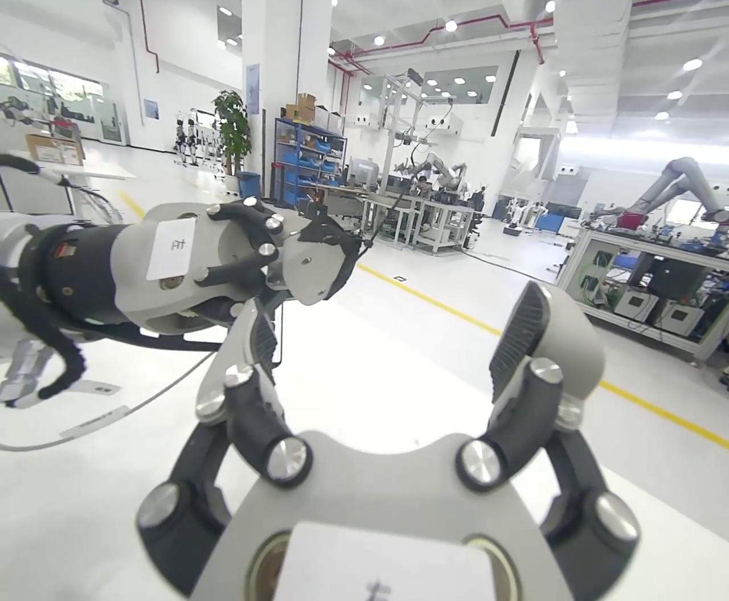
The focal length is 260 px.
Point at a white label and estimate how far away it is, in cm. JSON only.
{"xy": [173, 237], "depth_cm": 13.9}
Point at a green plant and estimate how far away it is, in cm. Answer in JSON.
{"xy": [231, 111], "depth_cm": 434.6}
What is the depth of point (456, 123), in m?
5.891
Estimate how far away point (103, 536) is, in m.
0.221
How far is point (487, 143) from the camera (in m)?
5.759
